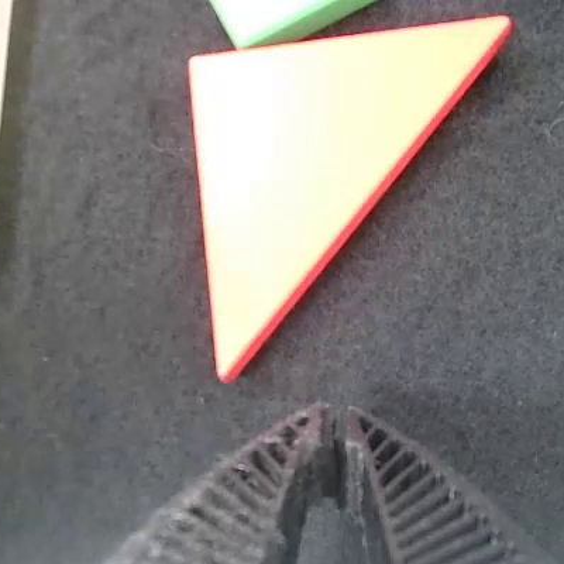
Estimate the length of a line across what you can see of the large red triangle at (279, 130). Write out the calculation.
Real size ≈ 4.9 cm
Opposite edges: (190, 58), (374, 206)
Apparent size = √((374 - 190)² + (206 - 58)²) = 236 px
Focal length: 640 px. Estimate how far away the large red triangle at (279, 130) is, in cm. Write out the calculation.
Distance from the camera = focal length · real size / apparent size = 640 · 4.9 / 236 = 13.3 cm
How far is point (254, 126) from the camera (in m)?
0.13
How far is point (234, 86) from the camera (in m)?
0.13
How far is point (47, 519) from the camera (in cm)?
13.9
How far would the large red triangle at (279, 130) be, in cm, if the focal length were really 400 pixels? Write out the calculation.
Distance from the camera = focal length · real size / apparent size = 400 · 4.9 / 236 = 8.3 cm
